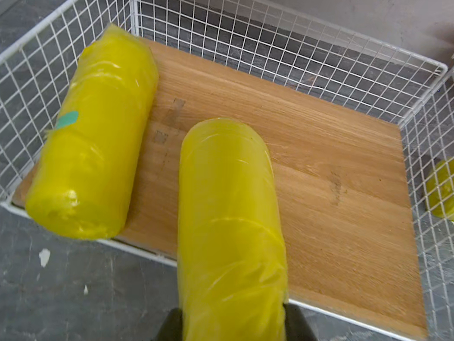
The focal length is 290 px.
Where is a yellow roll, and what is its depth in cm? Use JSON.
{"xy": [78, 194], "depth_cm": 14.8}
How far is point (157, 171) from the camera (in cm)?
21.9
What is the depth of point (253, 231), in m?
0.096
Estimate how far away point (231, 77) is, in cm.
29.3
